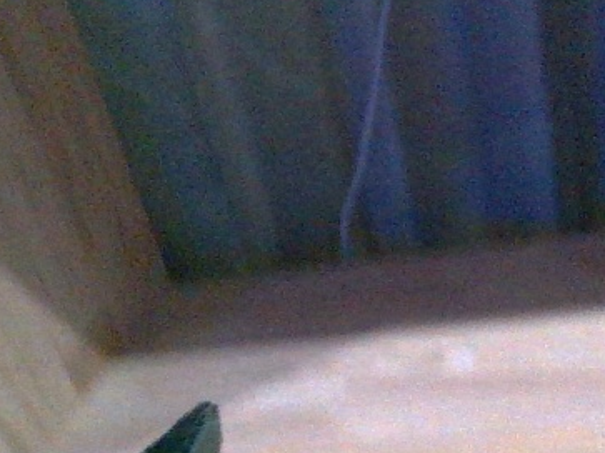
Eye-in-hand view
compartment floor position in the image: (494, 390)
